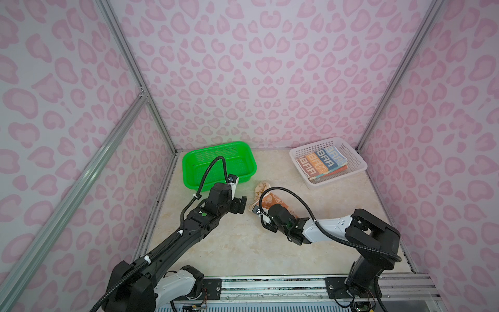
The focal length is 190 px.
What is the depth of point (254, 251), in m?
0.84
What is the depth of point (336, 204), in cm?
98.4
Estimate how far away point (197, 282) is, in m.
0.65
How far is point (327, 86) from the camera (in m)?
0.96
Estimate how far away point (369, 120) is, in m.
1.11
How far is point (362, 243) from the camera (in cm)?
45.9
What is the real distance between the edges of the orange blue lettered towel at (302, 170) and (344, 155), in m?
0.27
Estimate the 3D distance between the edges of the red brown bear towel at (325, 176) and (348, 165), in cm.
14.8
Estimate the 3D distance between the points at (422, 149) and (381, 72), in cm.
39.5
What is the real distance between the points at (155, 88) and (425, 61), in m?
1.19
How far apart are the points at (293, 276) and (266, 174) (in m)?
0.52
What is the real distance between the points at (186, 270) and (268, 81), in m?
0.87
